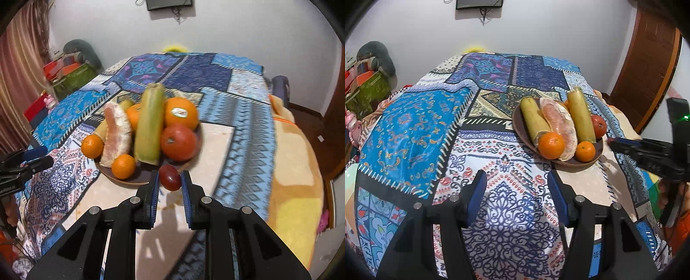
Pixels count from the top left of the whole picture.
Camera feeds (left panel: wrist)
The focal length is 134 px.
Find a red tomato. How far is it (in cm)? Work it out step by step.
Location: (178, 142)
Edge pixels: (161, 133), (196, 152)
Apparent span = √((196 - 161)² + (152 - 133)²) = 40 px
Physical span ≈ 5.0 cm
Distance = focal length · physical span / apparent span = 134 · 5.0 / 40 = 16.8 cm
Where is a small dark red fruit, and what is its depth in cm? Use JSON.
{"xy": [170, 177], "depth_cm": 11.2}
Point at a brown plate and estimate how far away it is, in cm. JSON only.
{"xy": [120, 180], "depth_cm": 16.3}
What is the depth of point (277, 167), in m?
0.158
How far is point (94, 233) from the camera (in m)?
0.047
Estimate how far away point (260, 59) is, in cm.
85.0
